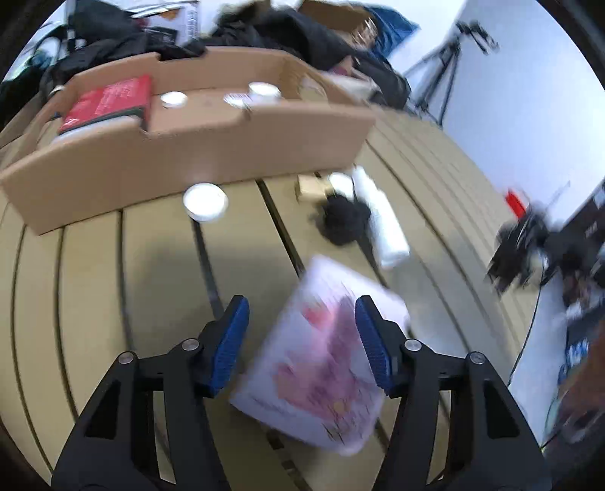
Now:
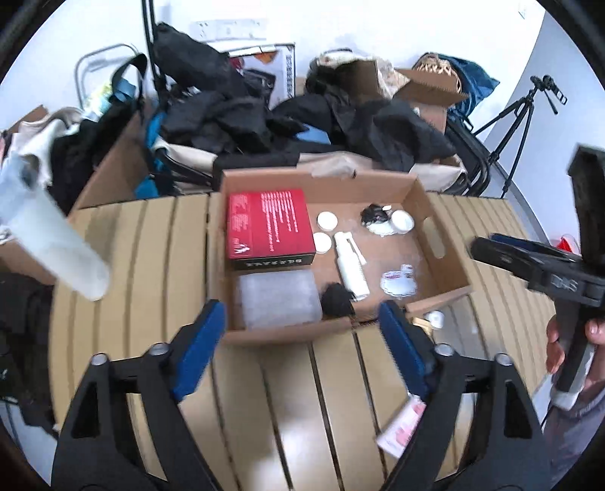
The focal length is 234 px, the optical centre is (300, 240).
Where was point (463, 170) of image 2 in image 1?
[377, 89]
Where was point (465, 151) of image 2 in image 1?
[378, 73]
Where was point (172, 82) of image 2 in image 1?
[84, 43]
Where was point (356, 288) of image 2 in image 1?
hidden
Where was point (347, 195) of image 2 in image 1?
[206, 79]
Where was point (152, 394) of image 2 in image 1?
on the gripper
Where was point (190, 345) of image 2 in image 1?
on the gripper
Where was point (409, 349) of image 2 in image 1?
on the gripper
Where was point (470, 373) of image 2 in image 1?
on the gripper
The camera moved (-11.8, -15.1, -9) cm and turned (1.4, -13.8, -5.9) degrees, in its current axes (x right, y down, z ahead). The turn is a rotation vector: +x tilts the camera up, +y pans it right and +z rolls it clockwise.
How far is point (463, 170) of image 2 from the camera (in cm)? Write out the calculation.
In image 1: (377, 89)
Lens distortion: too large to triangulate
Depth ≈ 50.2 cm
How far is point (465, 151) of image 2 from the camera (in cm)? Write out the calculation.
In image 1: (378, 73)
Lens distortion: too large to triangulate
Depth ≈ 50.6 cm
